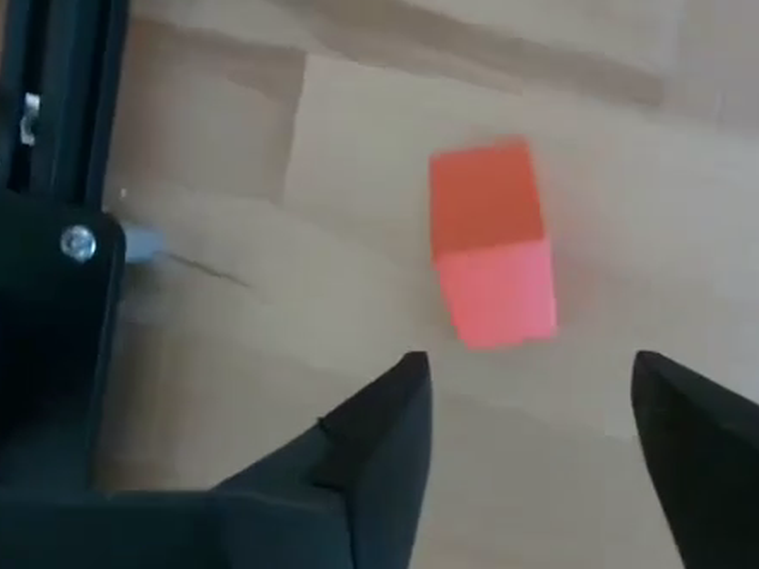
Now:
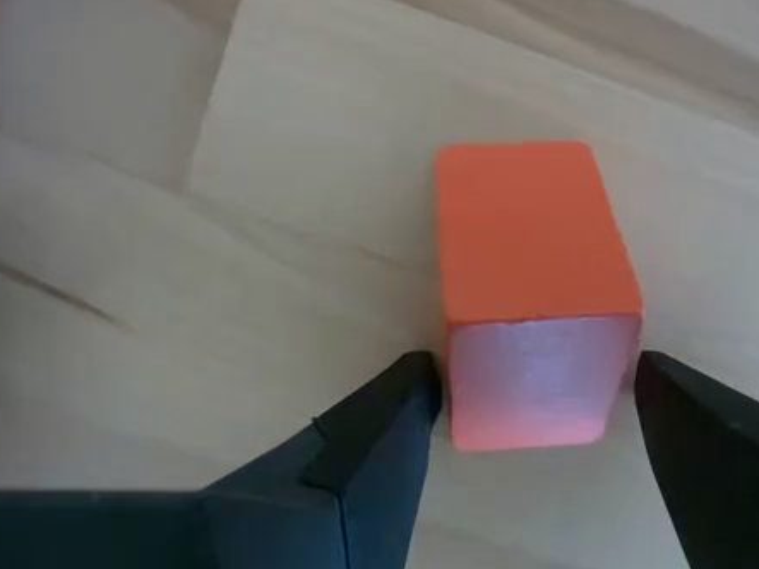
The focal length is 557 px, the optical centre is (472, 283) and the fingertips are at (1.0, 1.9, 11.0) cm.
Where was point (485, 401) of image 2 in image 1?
[471, 305]
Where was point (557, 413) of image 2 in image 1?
[520, 314]
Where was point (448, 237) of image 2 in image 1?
[434, 212]
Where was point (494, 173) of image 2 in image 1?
[464, 169]
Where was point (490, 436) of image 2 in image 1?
[482, 334]
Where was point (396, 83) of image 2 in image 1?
[399, 121]
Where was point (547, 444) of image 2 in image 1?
[521, 337]
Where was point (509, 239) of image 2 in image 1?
[471, 209]
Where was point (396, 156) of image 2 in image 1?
[405, 167]
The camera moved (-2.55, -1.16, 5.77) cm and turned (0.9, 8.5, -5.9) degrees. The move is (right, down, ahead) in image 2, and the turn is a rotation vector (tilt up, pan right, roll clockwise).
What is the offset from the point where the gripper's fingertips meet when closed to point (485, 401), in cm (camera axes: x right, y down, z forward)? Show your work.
Match in image 1: (471, 305)
Lens distortion: small
Corrected for the turn = (471, 305) rotated by (-0.9, -8.5, 5.9) degrees = (385, 310)
Shift in x = 385 - 485 = -100 px
Pixels from centre = 385 - 472 = -87 px
Depth = (focal length × move right - pixels from centre × move ahead) / shift = (557 × (-2.55) - (-87) × 5.77) / (-100) = (-1420.35 - (-501.99)) / (-100) = -918.36 / (-100) = 9.2 cm
Right of the camera = (x - centre x) × depth / focal length = (485 - 472) × 9.2 / 557 = 0.2 cm
Down from the camera = (y - centre y) × depth / focal length = (401 - 283) × 9.2 / 557 = 1.9 cm
Offset = (right, down, depth) - fingertips = (0.2, 1.9, 9.2) - (1.0, 1.9, 11.0) = (-0.8, 0.0, -1.8) cm
Between the fingers? yes
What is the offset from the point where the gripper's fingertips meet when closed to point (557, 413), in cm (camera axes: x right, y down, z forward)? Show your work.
Match in image 1: (520, 314)
Lens distortion: small
Corrected for the turn = (520, 314) rotated by (-0.9, -8.5, 5.9) degrees = (433, 323)
Shift in x = 433 - 557 = -124 px
Pixels from centre = 433 - 472 = -39 px
Depth = (focal length × move right - pixels from centre × move ahead) / shift = (557 × (-2.55) - (-39) × 5.77) / (-124) = (-1420.35 - (-225.03)) / (-124) = -1195.32 / (-124) = 9.6 cm
Right of the camera = (x - centre x) × depth / focal length = (557 - 472) × 9.6 / 557 = 1.5 cm
Down from the camera = (y - centre y) × depth / focal length = (413 - 283) × 9.6 / 557 = 2.2 cm
Offset = (right, down, depth) - fingertips = (1.5, 2.2, 9.6) - (1.0, 1.9, 11.0) = (0.5, 0.3, -1.4) cm
Between the fingers? yes
